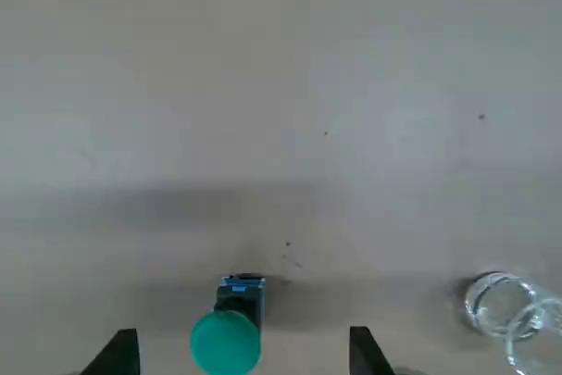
Robot, how far forward along the approach axis is the green button near 227,344 from your fingertips? Use centimeters. 2.8
Robot, how far forward along the approach axis is the measuring cup near 517,316 from your fingertips? Use centimeters. 8.9
can u tell if the green button near 227,344 is left or right of gripper left
My fingers vs the measuring cup near 517,316: how far apart, left to right? Use centimeters. Count right as positive. 18.2
